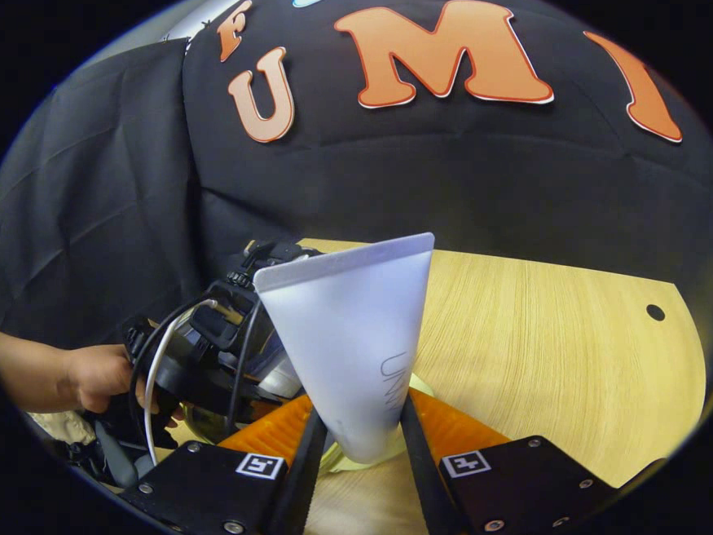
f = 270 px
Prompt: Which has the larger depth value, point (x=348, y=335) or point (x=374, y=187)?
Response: point (x=374, y=187)

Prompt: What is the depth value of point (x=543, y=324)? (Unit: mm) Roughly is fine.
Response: 341

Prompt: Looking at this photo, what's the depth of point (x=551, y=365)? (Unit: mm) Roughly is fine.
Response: 271

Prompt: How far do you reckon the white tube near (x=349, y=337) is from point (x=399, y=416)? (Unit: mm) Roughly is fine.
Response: 80

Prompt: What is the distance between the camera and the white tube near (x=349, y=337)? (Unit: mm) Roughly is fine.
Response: 75

